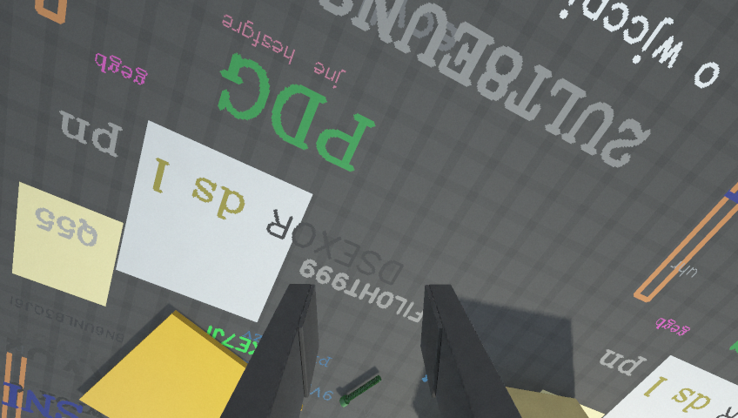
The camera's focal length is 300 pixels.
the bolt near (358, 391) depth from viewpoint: 19.9 cm.
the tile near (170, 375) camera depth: 19.7 cm.
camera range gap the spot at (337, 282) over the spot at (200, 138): 2.8 cm.
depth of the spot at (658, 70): 13.6 cm.
